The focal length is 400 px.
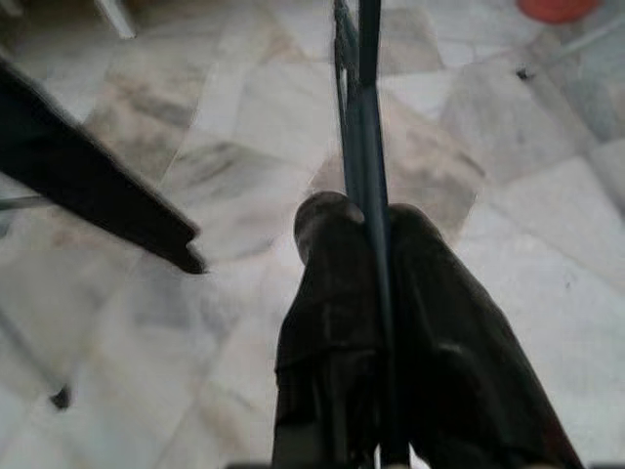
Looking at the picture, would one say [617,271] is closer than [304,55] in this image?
Yes

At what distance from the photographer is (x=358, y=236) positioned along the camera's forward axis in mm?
76

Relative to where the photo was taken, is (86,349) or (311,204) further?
(86,349)

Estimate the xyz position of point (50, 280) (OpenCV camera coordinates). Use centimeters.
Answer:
(-56.2, 11.2, 83.7)

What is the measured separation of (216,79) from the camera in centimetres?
103.8

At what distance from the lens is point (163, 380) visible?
2.283ft

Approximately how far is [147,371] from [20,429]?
9.37 inches

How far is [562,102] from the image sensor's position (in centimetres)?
86.5

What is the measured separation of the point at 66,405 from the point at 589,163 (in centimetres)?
111.2

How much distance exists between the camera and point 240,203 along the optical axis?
84.7 cm

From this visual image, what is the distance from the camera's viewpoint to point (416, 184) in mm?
811

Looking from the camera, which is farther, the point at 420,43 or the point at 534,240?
the point at 420,43

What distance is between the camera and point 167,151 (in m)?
0.941

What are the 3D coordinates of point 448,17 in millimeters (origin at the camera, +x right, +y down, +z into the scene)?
(359, -556, 1025)

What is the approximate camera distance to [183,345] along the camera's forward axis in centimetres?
72.0

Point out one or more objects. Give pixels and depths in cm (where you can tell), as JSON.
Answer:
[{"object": "marble floor", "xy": [244, 108], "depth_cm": 97.4}, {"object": "thin dark hanger", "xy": [357, 108]}]

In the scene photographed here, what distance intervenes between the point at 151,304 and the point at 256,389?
276 mm

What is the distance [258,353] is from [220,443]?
0.151 metres
